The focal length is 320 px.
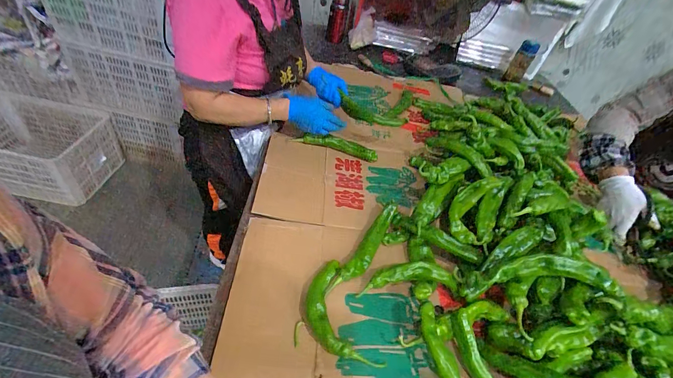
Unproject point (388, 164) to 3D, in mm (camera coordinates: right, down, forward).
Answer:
(141, -67, 871)

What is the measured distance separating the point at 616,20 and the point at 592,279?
1.565 metres

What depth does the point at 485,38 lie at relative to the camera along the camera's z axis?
47.91 inches

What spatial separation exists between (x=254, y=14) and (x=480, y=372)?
87.2cm

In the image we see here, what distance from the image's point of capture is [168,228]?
7.402 ft

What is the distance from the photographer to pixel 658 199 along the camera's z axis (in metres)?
0.799

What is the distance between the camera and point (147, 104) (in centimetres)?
199.0

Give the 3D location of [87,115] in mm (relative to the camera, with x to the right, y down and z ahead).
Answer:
(-1615, -480, 2077)

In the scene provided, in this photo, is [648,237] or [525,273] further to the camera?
[648,237]

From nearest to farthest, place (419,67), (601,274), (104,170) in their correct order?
1. (601,274)
2. (419,67)
3. (104,170)

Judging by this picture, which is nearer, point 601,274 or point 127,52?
point 601,274

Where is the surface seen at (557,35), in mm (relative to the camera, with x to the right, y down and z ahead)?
(953, -661, 1382)

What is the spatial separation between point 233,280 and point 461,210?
0.462 metres

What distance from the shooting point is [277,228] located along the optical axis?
26.00 inches

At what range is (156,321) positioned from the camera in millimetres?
334

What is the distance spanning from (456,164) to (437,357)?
399 millimetres

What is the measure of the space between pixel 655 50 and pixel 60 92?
3451mm

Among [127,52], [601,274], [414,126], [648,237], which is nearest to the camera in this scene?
[601,274]

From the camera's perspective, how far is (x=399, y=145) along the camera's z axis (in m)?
0.945

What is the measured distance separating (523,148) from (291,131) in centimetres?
57.1

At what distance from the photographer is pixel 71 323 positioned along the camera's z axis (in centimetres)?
26.4

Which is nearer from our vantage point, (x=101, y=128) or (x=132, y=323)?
(x=132, y=323)

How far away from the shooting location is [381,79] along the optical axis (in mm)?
1339
